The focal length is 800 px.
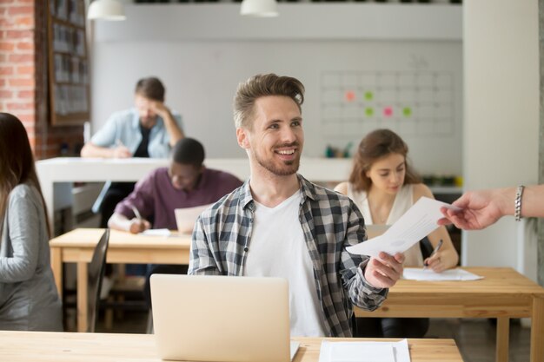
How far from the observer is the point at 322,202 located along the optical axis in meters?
2.55

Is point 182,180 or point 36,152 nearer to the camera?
point 182,180

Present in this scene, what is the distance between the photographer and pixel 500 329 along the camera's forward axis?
3.57 meters

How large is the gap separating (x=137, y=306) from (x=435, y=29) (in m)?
4.22

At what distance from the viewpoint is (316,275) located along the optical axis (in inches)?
96.9

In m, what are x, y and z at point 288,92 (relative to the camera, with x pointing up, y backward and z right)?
(0.29, -2.57, 0.05)

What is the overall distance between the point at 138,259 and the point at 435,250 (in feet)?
5.51

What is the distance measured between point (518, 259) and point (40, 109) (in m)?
3.63

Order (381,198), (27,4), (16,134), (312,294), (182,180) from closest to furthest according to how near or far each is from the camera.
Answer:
(312,294) → (16,134) → (381,198) → (182,180) → (27,4)

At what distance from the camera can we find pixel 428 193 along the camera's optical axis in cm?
387

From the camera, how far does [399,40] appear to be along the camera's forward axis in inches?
308

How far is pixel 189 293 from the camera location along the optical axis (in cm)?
198

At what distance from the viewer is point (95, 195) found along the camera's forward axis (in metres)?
6.66

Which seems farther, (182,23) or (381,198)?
(182,23)

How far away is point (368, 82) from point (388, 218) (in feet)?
14.0

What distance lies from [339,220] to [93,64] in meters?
5.77

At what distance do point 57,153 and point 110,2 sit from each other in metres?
1.36

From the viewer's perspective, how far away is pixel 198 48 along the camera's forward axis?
790cm

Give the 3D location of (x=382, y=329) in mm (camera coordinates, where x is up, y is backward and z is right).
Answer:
(-686, -3680, 512)

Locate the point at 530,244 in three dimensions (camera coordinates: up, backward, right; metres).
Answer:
(-0.42, -5.25, 1.70)

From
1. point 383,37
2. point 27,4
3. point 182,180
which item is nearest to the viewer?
point 182,180

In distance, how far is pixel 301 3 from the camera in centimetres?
776

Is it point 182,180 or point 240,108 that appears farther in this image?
point 182,180
